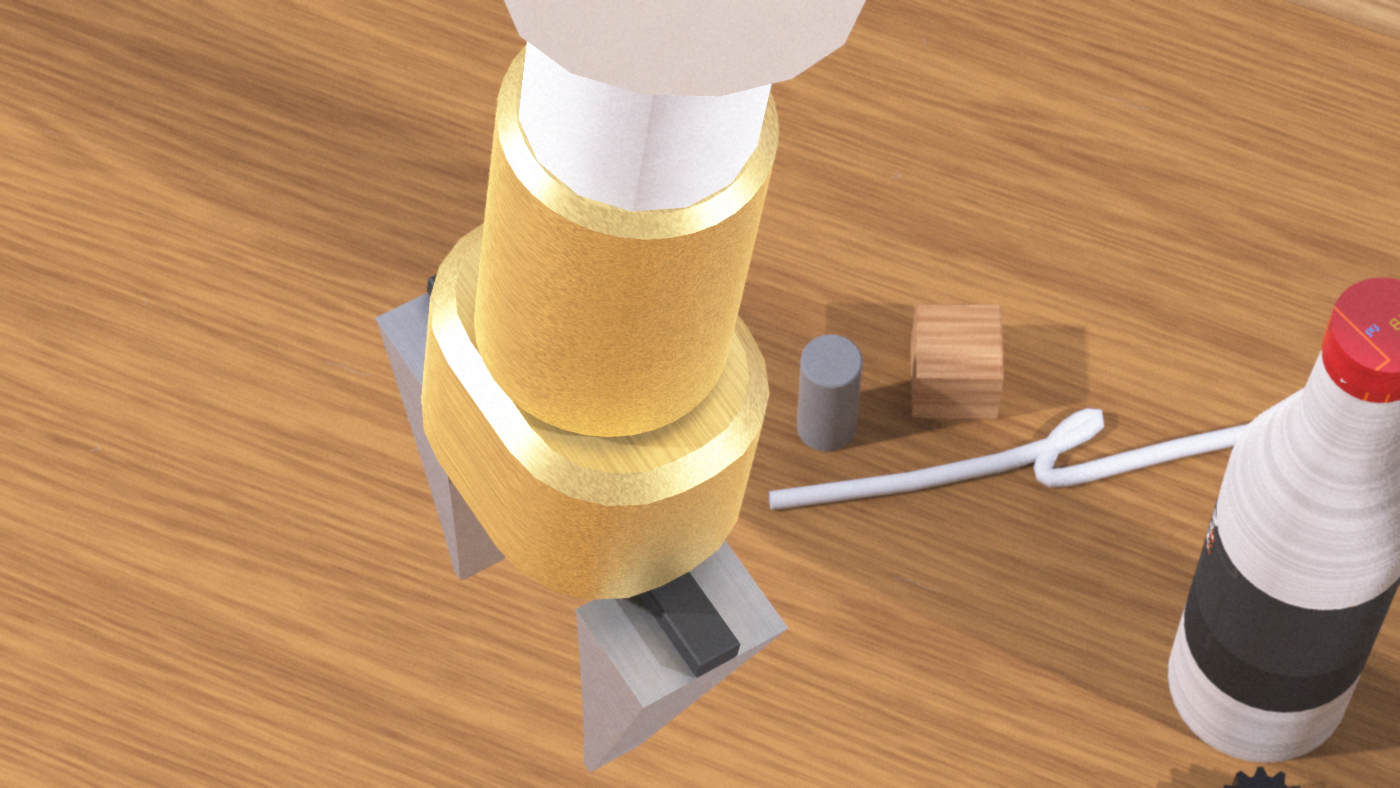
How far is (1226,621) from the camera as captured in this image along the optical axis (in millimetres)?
1033

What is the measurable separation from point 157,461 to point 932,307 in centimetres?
27.1

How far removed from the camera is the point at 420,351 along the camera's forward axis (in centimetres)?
67.3

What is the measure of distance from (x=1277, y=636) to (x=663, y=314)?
0.492 meters

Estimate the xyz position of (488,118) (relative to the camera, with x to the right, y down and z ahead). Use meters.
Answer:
(-0.077, -0.100, 1.222)

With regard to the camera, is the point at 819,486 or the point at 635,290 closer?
the point at 635,290

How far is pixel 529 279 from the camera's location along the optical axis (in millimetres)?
571

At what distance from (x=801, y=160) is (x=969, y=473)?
0.465 ft

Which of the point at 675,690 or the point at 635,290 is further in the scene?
the point at 675,690

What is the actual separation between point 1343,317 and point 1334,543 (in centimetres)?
8.6

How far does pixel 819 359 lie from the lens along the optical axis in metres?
1.120

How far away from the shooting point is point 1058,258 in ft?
3.916

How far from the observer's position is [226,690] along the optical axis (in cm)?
111.0

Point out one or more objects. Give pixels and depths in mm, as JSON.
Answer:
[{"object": "cube", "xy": [956, 361], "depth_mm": 1139}, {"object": "bottle", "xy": [1300, 549], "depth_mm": 976}]

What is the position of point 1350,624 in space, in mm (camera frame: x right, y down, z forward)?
(196, 69, 1012)

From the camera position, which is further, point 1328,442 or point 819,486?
point 819,486

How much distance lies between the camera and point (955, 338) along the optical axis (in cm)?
114.3

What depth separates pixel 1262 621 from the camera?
101.6 cm
